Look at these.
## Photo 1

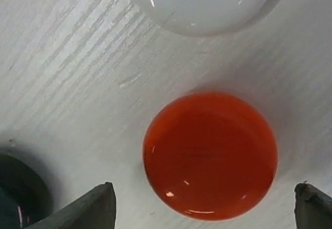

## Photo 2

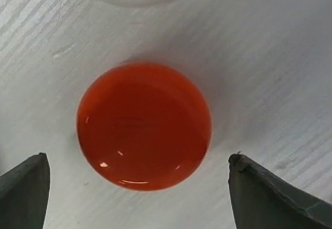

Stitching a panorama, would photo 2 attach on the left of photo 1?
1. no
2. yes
1.
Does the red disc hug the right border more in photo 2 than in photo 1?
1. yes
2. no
2.
